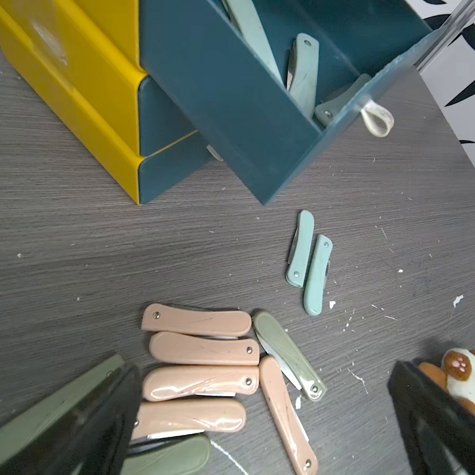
**Looking down the gripper's axis, how far ahead of the tips is the plush?**
13.9 cm.

**Estimate the left/right move needed to align the gripper with the plush.**
Right 23.0 cm.

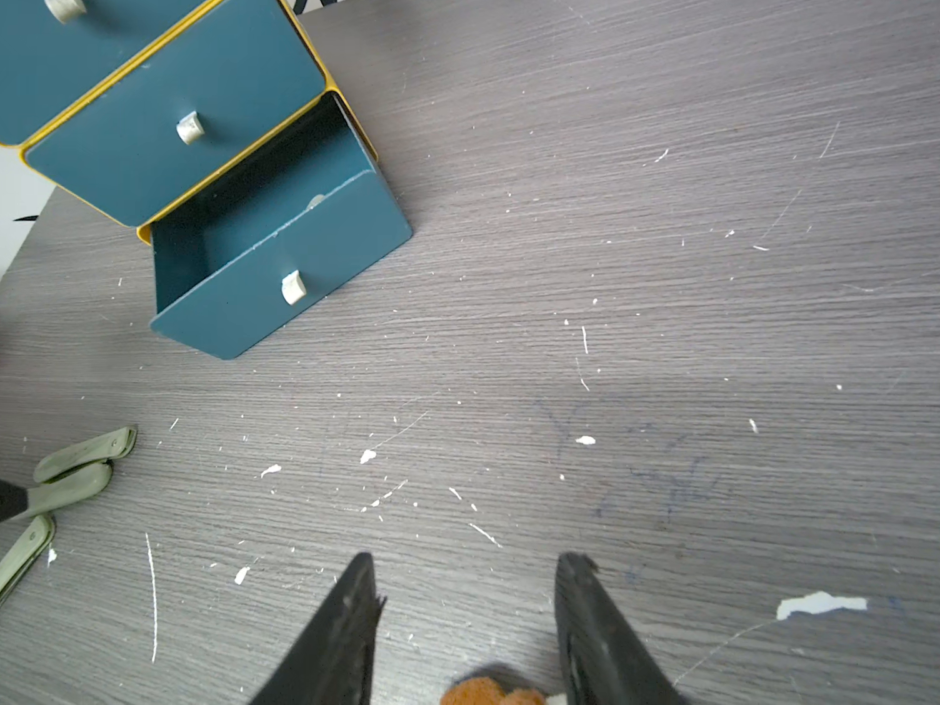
**Looking down the gripper's axis, how far ahead of the tips is the bottom drawer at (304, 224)?**
22.1 cm.

**Estimate the left/right move needed to align the gripper with the bottom drawer.**
Left 11.9 cm.

